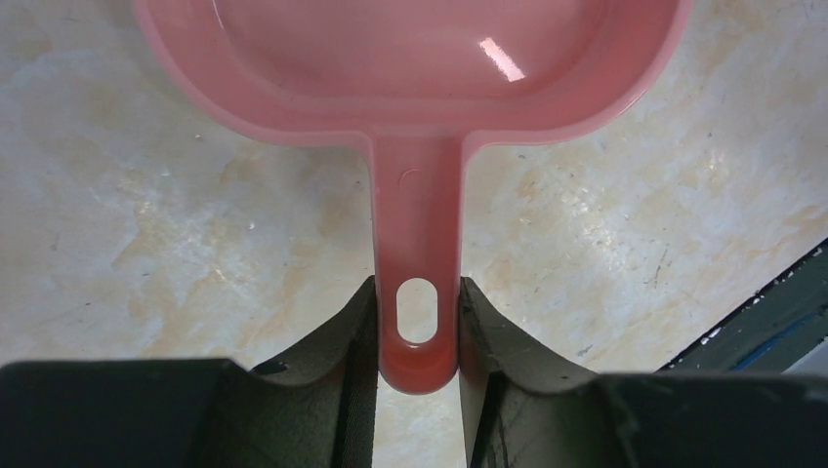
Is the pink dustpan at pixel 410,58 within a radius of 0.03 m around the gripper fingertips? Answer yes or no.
no

